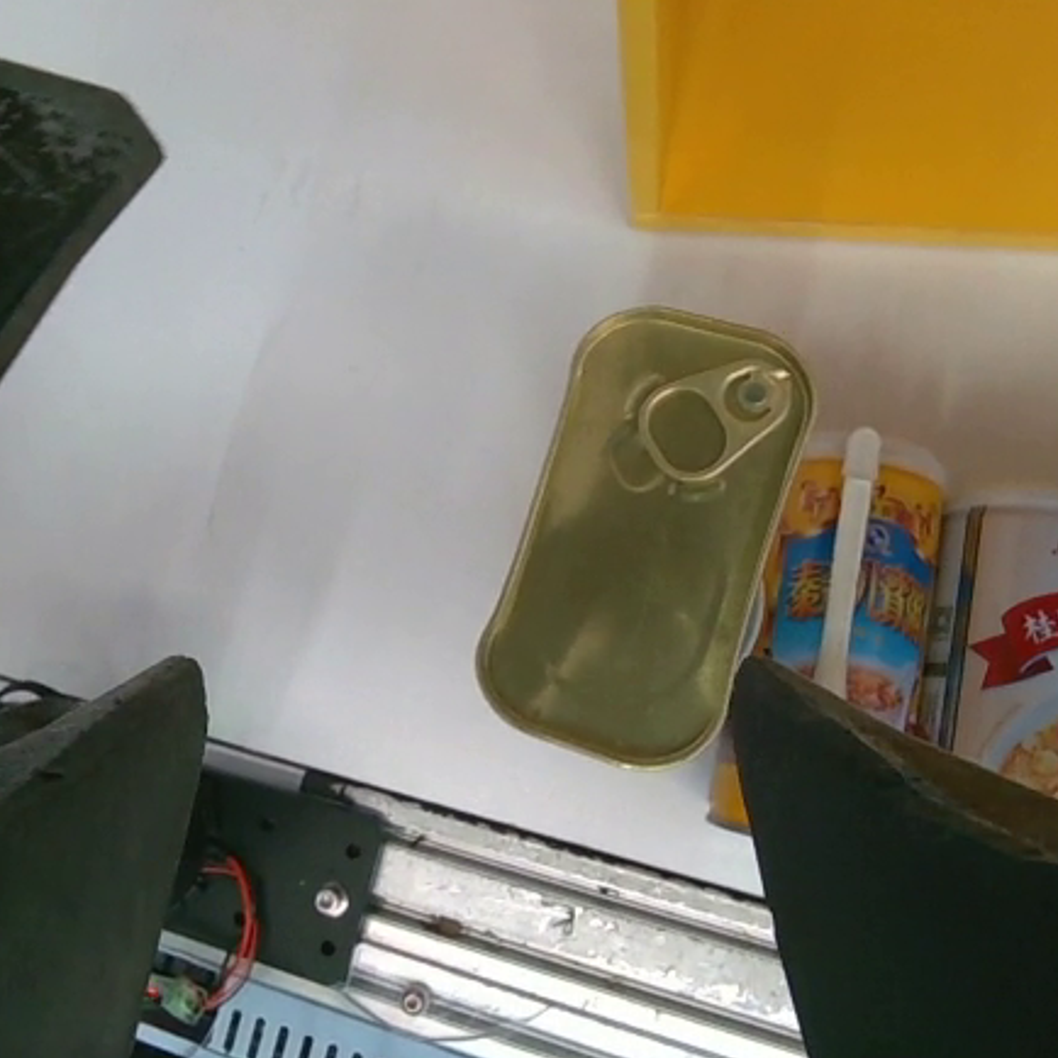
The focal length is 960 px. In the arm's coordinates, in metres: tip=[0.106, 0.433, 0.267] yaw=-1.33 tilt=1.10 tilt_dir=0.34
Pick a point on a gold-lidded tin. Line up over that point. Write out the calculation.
Gold-lidded tin: pixel (608, 654)
Going straight down, the gripper lands at: (521, 697)
Error right in the image ≈ 0.020 m
Error up in the image ≈ 0.009 m
Image right, in the arm's axes = (cos(yaw), sin(yaw)) = (cos(-1.33), sin(-1.33)) = (0.238, -0.971)
Image up, in the arm's axes = (-sin(yaw), cos(yaw)) = (0.971, 0.238)
Move = error right × image right + error up × image up = 0.020 × (0.238, -0.971) + 0.009 × (0.971, 0.238) = (0.013, -0.017) m
New position = tip + move = (0.106, 0.433) + (0.013, -0.017) = (0.119, 0.416) m
Length of the move = √(0.013² + (-0.017)²) = 0.021 m
Lined up before the move (within 0.02 m)? 0.021 ≥ 0.02, so no
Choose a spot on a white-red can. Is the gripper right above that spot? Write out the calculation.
White-red can: pixel (1032, 615)
Going straight down, the gripper lands at: (521, 697)
Error right in the image ≈ 0.153 m
Error up in the image ≈ 0.032 m
Image right, in the arm's axes = (cos(yaw), sin(yaw)) = (cos(-1.33), sin(-1.33)) = (0.238, -0.971)
Image up, in the arm's axes = (-sin(yaw), cos(yaw)) = (0.971, 0.238)
Move = error right × image right + error up × image up = 0.153 × (0.238, -0.971) + 0.032 × (0.971, 0.238) = (0.067, -0.141) m
New position = tip + move = (0.106, 0.433) + (0.067, -0.141) = (0.173, 0.292) m
Length of the move = √(0.067² + (-0.141)²) = 0.156 m
Lined up (within 0.02 m)? 0.156 ≥ 0.02, so no
